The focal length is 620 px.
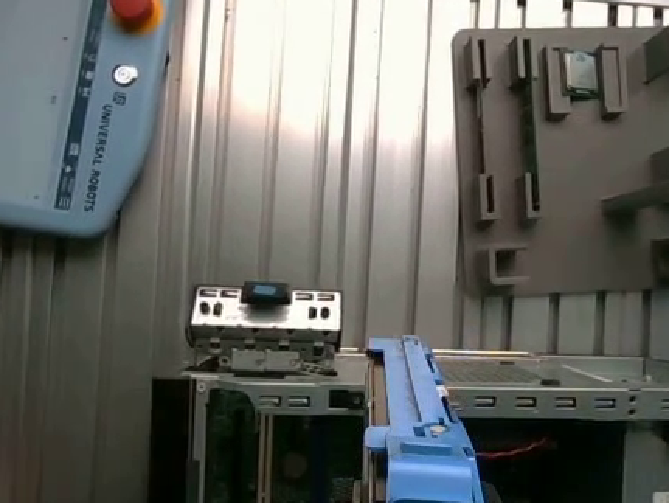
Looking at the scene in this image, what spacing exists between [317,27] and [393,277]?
0.21 m

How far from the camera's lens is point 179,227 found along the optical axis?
49.3 centimetres

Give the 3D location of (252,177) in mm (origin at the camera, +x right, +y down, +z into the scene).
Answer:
(-65, -59, 497)

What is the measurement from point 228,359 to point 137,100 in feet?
0.71

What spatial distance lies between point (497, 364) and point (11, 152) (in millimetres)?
383

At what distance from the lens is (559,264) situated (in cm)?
49.0

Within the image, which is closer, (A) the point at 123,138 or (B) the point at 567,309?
(A) the point at 123,138

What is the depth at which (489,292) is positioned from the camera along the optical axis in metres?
0.49

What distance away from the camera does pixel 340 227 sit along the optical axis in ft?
1.63

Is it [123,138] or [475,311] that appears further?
[475,311]

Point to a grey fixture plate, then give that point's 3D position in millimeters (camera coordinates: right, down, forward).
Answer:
(570, 199), at (192, -42, 492)

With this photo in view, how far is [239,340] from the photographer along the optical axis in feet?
1.19

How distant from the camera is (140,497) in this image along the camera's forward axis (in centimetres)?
48.1

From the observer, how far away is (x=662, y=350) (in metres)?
0.49

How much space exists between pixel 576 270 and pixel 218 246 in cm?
29.1

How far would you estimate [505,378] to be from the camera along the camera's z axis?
0.35 m

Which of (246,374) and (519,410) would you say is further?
(246,374)

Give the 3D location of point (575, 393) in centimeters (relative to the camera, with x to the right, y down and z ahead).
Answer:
(12.9, 7.6, 31.9)
